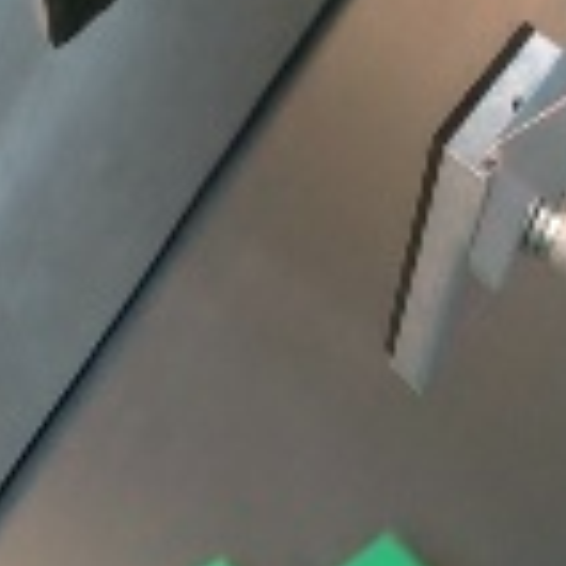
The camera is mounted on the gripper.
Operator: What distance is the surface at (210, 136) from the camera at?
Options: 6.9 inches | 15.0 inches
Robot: 15.0 inches
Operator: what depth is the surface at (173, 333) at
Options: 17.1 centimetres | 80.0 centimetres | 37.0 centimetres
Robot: 37.0 centimetres
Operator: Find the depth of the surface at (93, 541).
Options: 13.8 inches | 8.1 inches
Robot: 13.8 inches
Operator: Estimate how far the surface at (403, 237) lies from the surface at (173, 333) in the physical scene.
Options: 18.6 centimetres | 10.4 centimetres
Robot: 10.4 centimetres
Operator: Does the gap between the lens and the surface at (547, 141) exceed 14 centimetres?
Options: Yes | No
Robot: No
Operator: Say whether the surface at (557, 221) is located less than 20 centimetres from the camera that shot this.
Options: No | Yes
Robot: Yes
